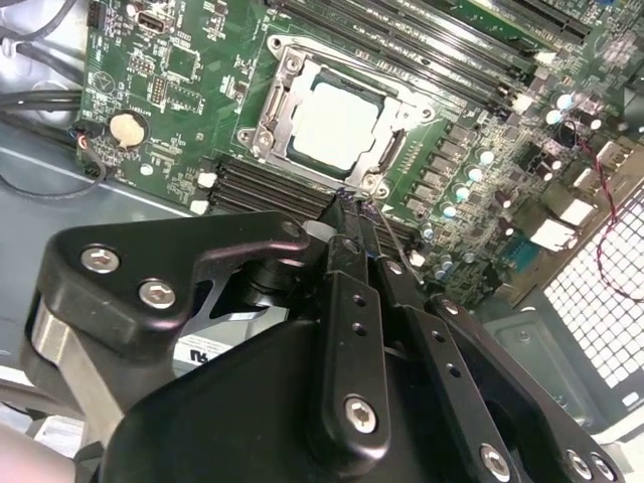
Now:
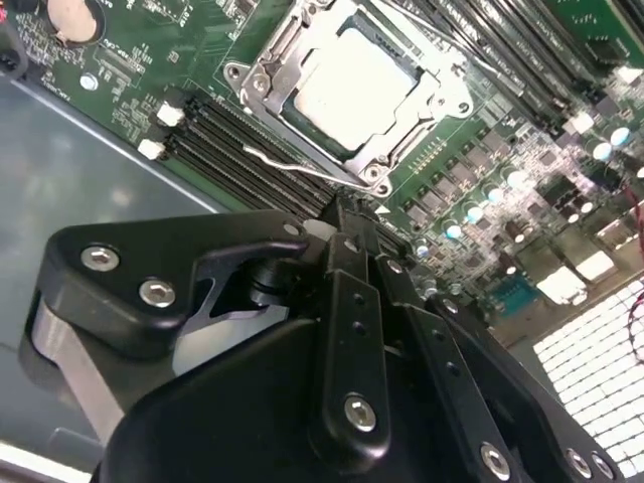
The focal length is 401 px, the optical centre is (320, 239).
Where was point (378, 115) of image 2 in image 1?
[360, 138]
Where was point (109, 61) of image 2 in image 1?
[156, 152]
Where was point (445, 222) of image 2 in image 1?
[441, 205]
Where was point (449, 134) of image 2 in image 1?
[422, 136]
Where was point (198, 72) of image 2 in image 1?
[220, 142]
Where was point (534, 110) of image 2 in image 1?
[484, 100]
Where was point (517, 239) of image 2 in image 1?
[505, 205]
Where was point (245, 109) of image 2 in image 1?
[259, 159]
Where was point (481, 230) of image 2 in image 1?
[475, 205]
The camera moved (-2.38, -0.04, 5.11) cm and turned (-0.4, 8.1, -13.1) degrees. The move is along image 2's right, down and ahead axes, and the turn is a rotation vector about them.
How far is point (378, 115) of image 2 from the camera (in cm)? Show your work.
Same point in image 1: (360, 138)
Lens distortion: small
Corrected for the turn = (360, 138) rotated by (0.4, -8.1, 13.1) degrees = (326, 141)
Parallax in x = 326 - 378 = -52 px
Pixels from centre = 326 - 320 = 6 px
Depth = (focal length * move right - pixels from centre * move ahead) / parallax = (401 * (-2.38) - 6 * 5.11) / (-52) = (-954.38 - 30.66) / (-52) = -985.04 / (-52) = 18.9 cm
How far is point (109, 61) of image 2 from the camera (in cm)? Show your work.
Same point in image 1: (156, 152)
Lens distortion: small
Corrected for the turn = (156, 152) rotated by (0.4, -8.1, 13.1) degrees = (112, 99)
Parallax in y = 99 - 61 = 38 px
Pixels from centre = 99 - 239 = -140 px
Depth = (focal length * move down - pixels from centre * move ahead) / parallax = (401 * (-0.04) - (-140) * 5.11) / 38 = (-16.04 - (-715.4)) / 38 = 699.36 / 38 = 18.4 cm
